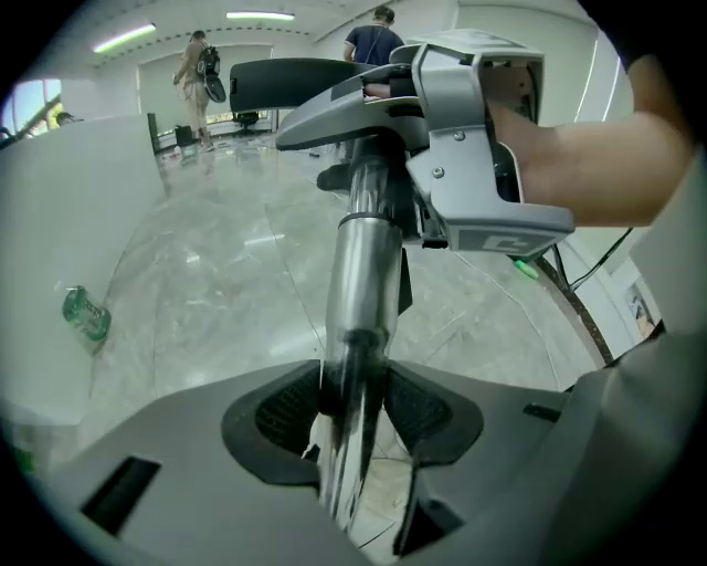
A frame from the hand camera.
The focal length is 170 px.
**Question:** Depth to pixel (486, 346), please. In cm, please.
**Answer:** The depth is 44.5 cm.

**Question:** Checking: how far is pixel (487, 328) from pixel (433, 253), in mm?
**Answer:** ~385 mm

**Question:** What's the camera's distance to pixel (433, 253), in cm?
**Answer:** Roughly 70.9 cm.

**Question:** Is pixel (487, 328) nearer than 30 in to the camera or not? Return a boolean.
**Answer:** true

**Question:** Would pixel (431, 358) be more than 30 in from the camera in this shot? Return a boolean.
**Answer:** false

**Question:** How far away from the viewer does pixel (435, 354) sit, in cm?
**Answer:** Roughly 40.5 cm.

